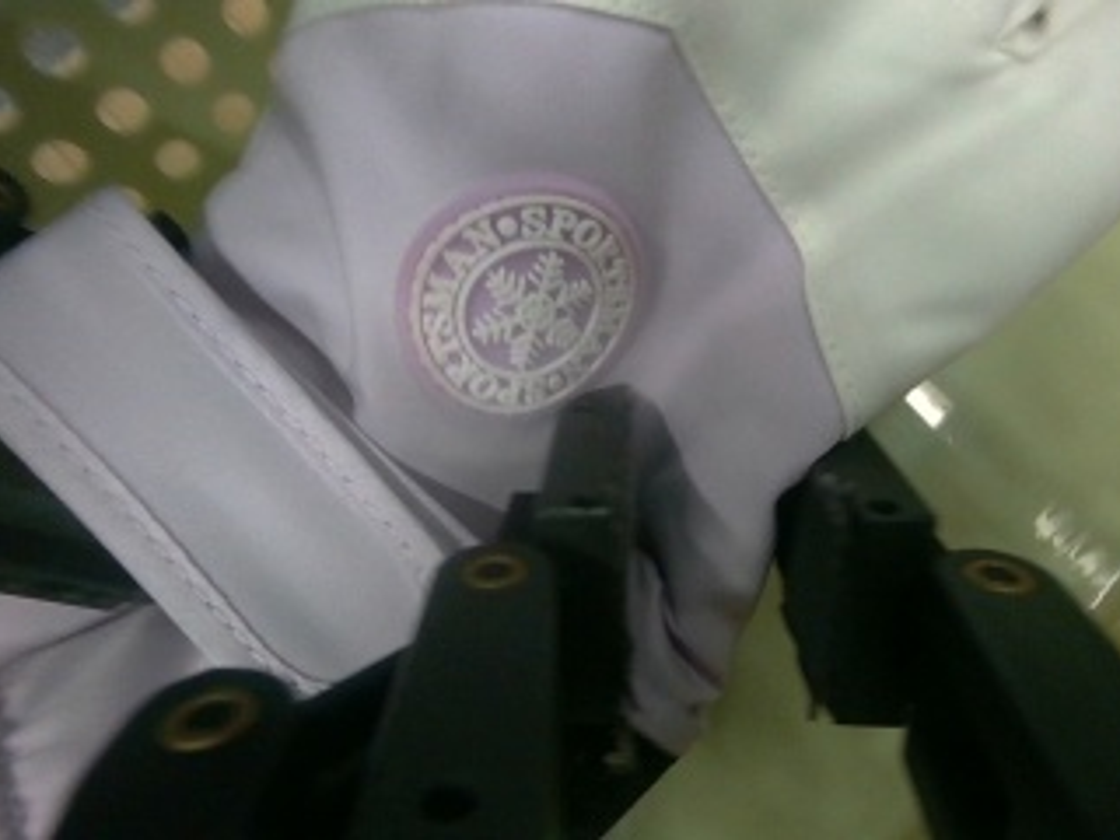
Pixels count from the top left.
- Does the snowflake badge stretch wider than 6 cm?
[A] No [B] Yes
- A
